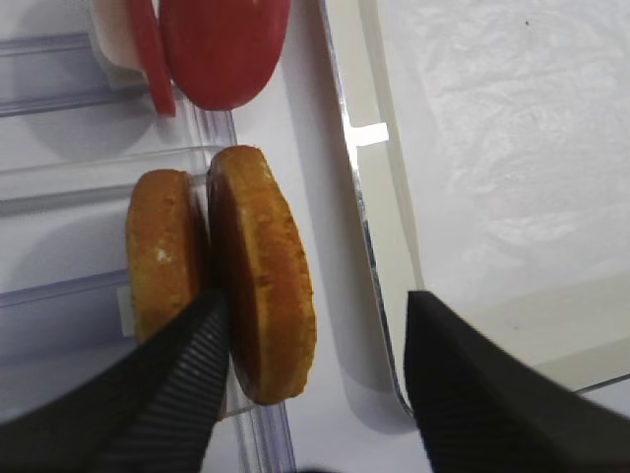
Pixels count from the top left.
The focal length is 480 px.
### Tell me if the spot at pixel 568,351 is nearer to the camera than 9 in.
No

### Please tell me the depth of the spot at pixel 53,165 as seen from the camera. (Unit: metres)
0.233 m

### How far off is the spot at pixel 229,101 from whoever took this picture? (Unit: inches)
8.3 in

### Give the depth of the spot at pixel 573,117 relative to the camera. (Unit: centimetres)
28.9 cm

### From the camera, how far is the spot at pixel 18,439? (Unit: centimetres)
5.8 cm

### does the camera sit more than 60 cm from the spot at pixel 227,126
No

